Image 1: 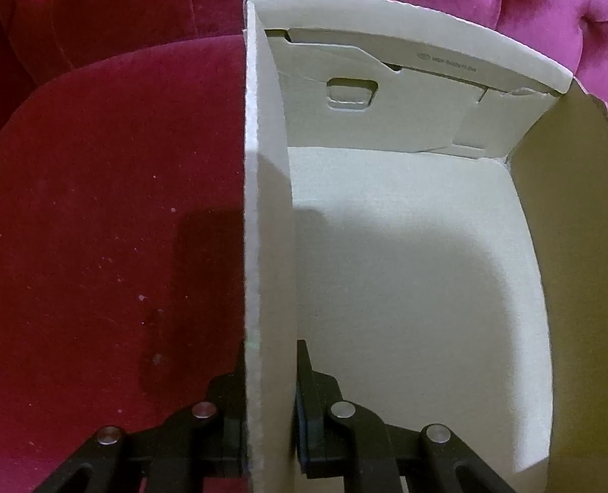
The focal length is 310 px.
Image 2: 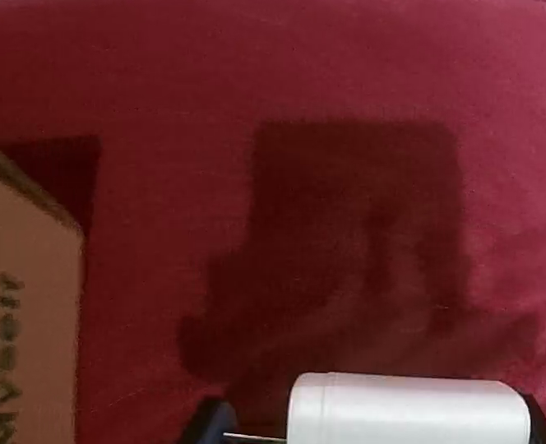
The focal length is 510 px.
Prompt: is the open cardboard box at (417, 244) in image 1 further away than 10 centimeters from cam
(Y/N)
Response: Y

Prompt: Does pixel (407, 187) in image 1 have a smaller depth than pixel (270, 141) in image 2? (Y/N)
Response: Y

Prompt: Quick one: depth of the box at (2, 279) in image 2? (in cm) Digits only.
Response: 16.4

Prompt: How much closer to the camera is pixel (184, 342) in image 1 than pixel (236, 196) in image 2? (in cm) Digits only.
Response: 7.8

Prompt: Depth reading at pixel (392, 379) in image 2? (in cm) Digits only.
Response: 11.1

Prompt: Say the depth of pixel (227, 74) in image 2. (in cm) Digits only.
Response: 25.9

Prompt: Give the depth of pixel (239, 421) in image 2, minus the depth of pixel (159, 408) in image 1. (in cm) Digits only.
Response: 6.4

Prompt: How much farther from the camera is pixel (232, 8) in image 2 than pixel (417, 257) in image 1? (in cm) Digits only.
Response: 9.2

